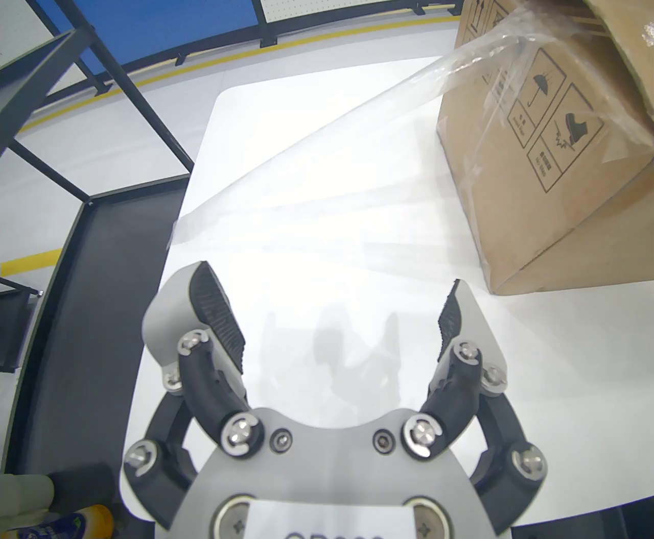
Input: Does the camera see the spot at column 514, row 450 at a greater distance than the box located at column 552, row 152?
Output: no
